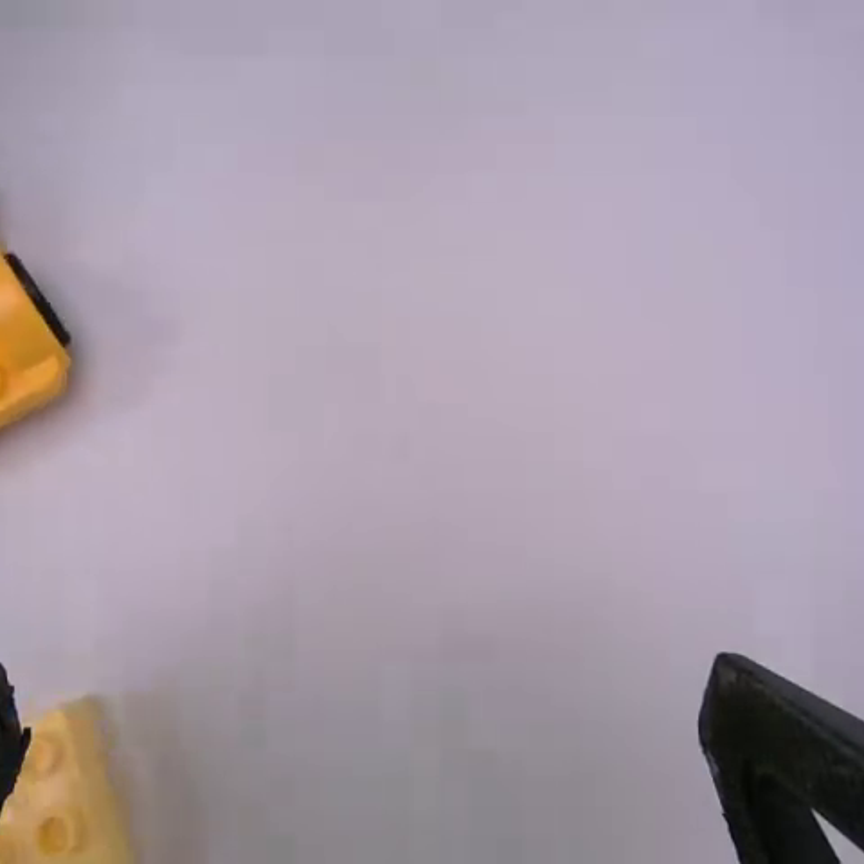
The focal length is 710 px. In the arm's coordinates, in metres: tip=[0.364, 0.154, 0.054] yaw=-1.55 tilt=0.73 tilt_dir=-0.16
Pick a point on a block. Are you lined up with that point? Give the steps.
Block: pixel (62, 814)
Where the gripper would land if lowered straight down: (305, 665)
Gap right in the picture ≈ -0.053 m
Gap up in the picture ≈ -0.029 m
Picture right, in the arm's axes = (cos(yaw), sin(yaw)) = (cos(-1.55), sin(-1.55)) = (0.021, -1.000)
Picture up, in the arm's axes = (-sin(yaw), cos(yaw)) = (1.000, 0.021)
Move = gap right * picture right + gap up * picture up = -0.053 * (0.021, -1.000) + (-0.029) * (1.000, 0.021) = (-0.030, 0.052) m
New position = tip + move = (0.364, 0.154) + (-0.030, 0.052) = (0.334, 0.206) m
Distance to move = sqrt((-0.030)^2 + 0.052^2) = 0.060 m
Lined up (within 0.02 m)? 0.060 >= 0.02, so no
